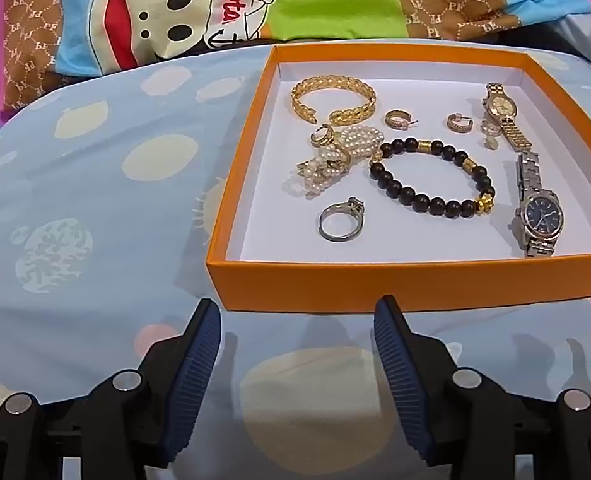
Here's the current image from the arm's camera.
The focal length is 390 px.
1. What's the distance to point column 53, row 315 from the camera position? (Unit: centimeters) Round it. Reply in plain English.
The z-distance from the camera to point column 53, row 315 is 16 cm.
2. At what distance from the camera does point column 5, row 180 appear? (Unit: centimeters) Round it. Reply in plain English.
The depth of point column 5, row 180 is 23 cm.
3. Range to point column 113, row 383? (Unit: centimeters) Round it. Reply in plain English.
The camera is separated from point column 113, row 383 by 8 cm.
